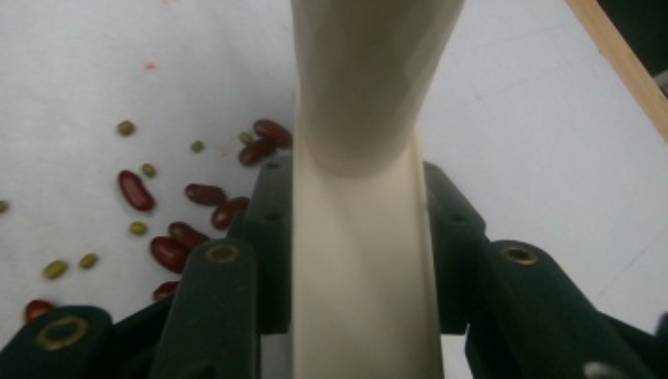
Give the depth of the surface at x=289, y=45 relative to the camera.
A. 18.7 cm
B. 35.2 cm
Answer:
A.
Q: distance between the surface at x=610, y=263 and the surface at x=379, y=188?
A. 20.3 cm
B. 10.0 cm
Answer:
A.
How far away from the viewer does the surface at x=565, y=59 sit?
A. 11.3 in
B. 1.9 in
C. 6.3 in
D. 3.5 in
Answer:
A.
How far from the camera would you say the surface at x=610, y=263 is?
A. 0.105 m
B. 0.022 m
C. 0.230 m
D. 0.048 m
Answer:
C.
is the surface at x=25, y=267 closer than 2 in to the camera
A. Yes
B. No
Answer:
B.
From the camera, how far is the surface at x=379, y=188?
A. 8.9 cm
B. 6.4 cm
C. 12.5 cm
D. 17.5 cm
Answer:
A.
